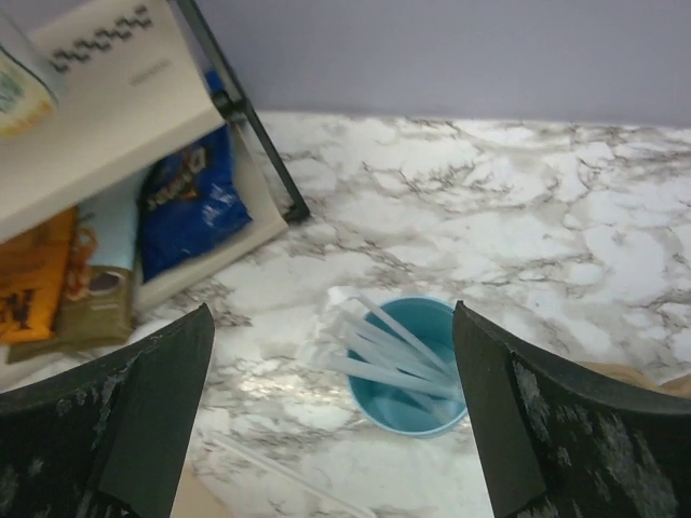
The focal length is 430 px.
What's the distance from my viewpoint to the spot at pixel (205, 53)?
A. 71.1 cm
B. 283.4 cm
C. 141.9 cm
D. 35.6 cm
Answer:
D
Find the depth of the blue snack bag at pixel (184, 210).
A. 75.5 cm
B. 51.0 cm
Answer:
B
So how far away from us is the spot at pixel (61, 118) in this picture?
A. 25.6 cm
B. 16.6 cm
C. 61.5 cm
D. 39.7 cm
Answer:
D
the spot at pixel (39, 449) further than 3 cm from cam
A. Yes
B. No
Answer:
A
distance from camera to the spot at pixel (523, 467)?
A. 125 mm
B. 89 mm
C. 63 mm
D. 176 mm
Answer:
B
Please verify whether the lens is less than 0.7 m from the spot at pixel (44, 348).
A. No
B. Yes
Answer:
B
